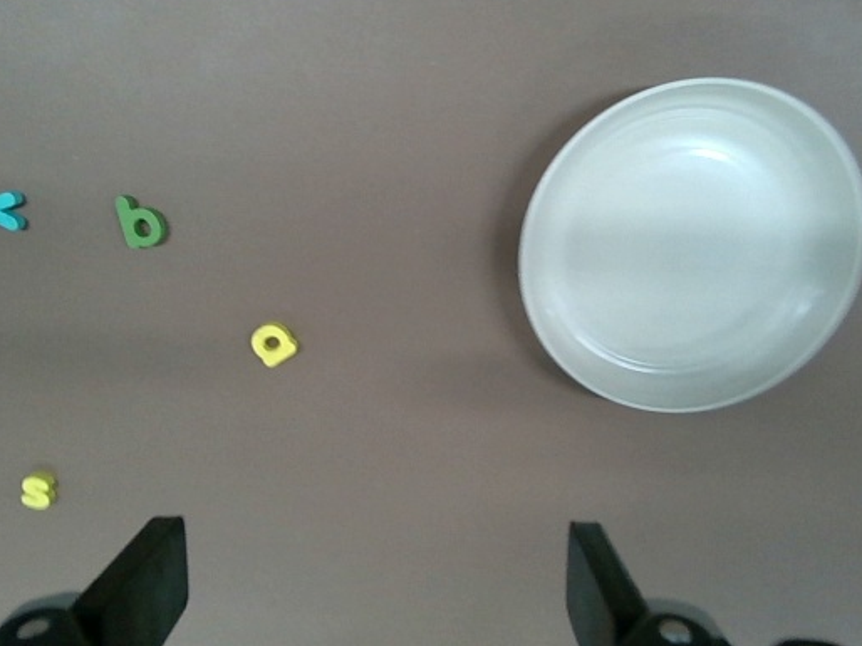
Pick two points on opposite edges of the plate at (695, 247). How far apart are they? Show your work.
Actual span: about 19.9 cm
Edges: (695, 79), (695, 410)
Span in the image = 410 - 79 = 331 px
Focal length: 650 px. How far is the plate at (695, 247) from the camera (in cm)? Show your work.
Depth = focal length * actual span / span in the image = 650 * 19.9 / 331 = 39.1 cm
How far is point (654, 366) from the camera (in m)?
0.411
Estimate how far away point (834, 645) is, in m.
0.099
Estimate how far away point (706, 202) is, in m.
0.384
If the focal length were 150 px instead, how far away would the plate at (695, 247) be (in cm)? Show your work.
Depth = focal length * actual span / span in the image = 150 * 19.9 / 331 = 9.0 cm
